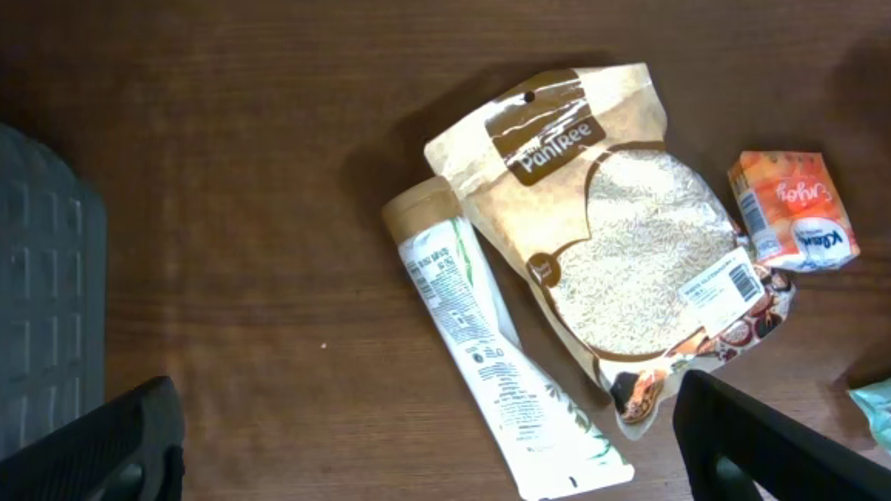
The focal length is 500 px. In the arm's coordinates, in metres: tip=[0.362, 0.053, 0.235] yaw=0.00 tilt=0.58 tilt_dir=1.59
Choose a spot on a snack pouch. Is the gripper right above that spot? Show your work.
Snack pouch: pixel (517, 156)
Going straight down, the gripper lands at: (432, 324)
Error right in the image ≈ 0.056 m
Error up in the image ≈ 0.111 m
Image right, in the arm's axes = (cos(yaw), sin(yaw)) = (cos(0.00), sin(0.00)) = (1.000, 0.000)
Image up, in the arm's axes = (-sin(yaw), cos(yaw)) = (0.000, 1.000)
Move = error right × image right + error up × image up = 0.056 × (1.000, 0.000) + 0.111 × (0.000, 1.000) = (0.056, 0.111) m
Target = tip + move = (0.362, 0.053) + (0.056, 0.111) = (0.418, 0.164) m
Distance to move = √(0.056² + 0.111²) = 0.124 m
Lined up (within 0.02 m)? 0.124 ≥ 0.02, so no
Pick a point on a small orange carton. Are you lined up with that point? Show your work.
Small orange carton: pixel (791, 207)
Going straight down, the gripper lands at: (432, 324)
Error right in the image ≈ 0.225 m
Error up in the image ≈ 0.076 m
Image right, in the arm's axes = (cos(yaw), sin(yaw)) = (cos(0.00), sin(0.00)) = (1.000, 0.000)
Image up, in the arm's axes = (-sin(yaw), cos(yaw)) = (0.000, 1.000)
Move = error right × image right + error up × image up = 0.225 × (1.000, 0.000) + 0.076 × (0.000, 1.000) = (0.225, 0.076) m
Target = tip + move = (0.362, 0.053) + (0.225, 0.076) = (0.587, 0.129) m
Distance to move = √(0.225² + 0.076²) = 0.237 m
Lined up (within 0.02 m)? 0.237 ≥ 0.02, so no
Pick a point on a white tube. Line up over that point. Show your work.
White tube: pixel (564, 461)
Going straight down, the gripper lands at: (432, 324)
Error right in the image ≈ 0.082 m
Error up in the image ≈ -0.081 m
Image right, in the arm's axes = (cos(yaw), sin(yaw)) = (cos(0.00), sin(0.00)) = (1.000, 0.000)
Image up, in the arm's axes = (-sin(yaw), cos(yaw)) = (0.000, 1.000)
Move = error right × image right + error up × image up = 0.082 × (1.000, 0.000) + (-0.081) × (0.000, 1.000) = (0.082, -0.081) m
Target = tip + move = (0.362, 0.053) + (0.082, -0.081) = (0.444, -0.028) m
Distance to move = √(0.082² + (-0.081)²) = 0.115 m
Lined up to begin with (within 0.02 m)? 0.115 ≥ 0.02, so no
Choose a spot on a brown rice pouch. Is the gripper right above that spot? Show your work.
Brown rice pouch: pixel (603, 218)
Going straight down, the gripper lands at: (432, 324)
Error right in the image ≈ 0.112 m
Error up in the image ≈ 0.070 m
Image right, in the arm's axes = (cos(yaw), sin(yaw)) = (cos(0.00), sin(0.00)) = (1.000, 0.000)
Image up, in the arm's axes = (-sin(yaw), cos(yaw)) = (0.000, 1.000)
Move = error right × image right + error up × image up = 0.112 × (1.000, 0.000) + 0.070 × (0.000, 1.000) = (0.112, 0.070) m
Target = tip + move = (0.362, 0.053) + (0.112, 0.070) = (0.474, 0.123) m
Distance to move = √(0.112² + 0.070²) = 0.132 m
Lined up (within 0.02 m)? 0.132 ≥ 0.02, so no
